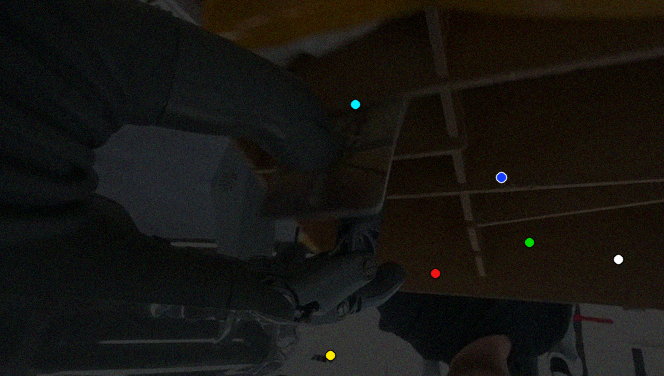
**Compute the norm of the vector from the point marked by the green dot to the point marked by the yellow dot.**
The Euclidean distance from the point marked by the green dot to the point marked by the yellow dot measures 221.4 inches.

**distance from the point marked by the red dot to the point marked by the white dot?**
The distance from the point marked by the red dot to the point marked by the white dot is 4.1 inches.

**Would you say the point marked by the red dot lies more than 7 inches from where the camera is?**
Yep.

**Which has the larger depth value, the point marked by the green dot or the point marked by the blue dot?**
Depth comparison of the point marked by the green dot and the point marked by the blue dot: the farther is the point marked by the green dot.

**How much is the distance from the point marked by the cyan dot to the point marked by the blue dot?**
The direct distance between the point marked by the cyan dot and the point marked by the blue dot works out to 3.2 inches.

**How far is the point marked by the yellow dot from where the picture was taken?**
The point marked by the yellow dot is at a depth of 206.1 inches.

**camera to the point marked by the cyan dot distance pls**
The point marked by the cyan dot appears at a camera distance of 6.3 inches.

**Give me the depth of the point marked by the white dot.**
The depth of the point marked by the white dot is 7.7 inches.

